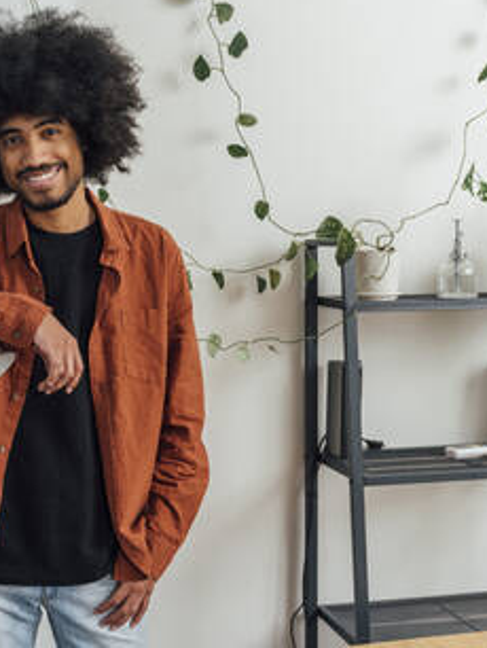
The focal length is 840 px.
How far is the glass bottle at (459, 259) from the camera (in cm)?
233.1
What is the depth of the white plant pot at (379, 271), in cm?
221.7
